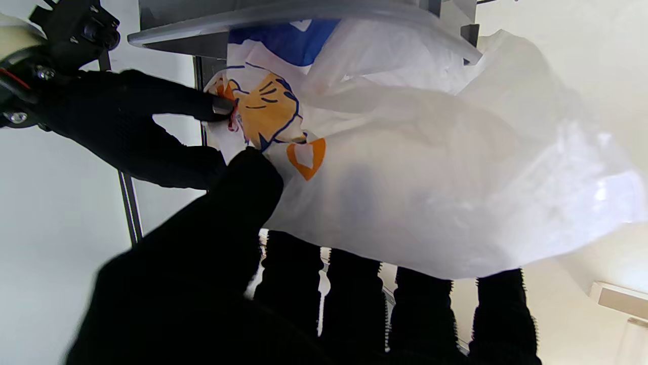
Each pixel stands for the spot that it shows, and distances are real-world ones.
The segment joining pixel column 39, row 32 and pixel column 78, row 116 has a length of 0.078 m.
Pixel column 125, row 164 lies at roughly 0.198 m from the camera.
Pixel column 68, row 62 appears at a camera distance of 0.202 m.
